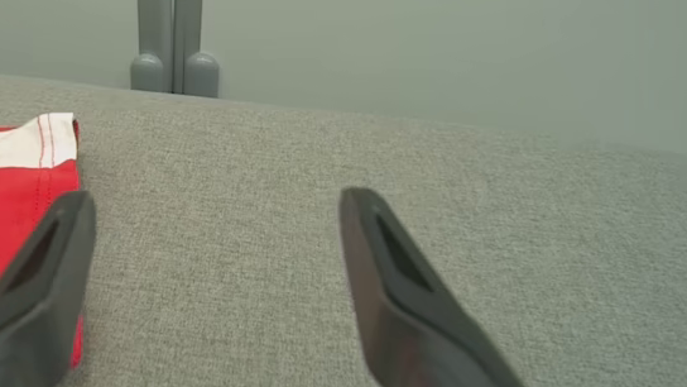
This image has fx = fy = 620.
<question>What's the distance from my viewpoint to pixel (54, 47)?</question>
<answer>64.5 cm</answer>
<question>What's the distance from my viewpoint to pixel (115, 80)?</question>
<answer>67.4 cm</answer>
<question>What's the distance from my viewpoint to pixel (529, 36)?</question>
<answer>68.5 cm</answer>
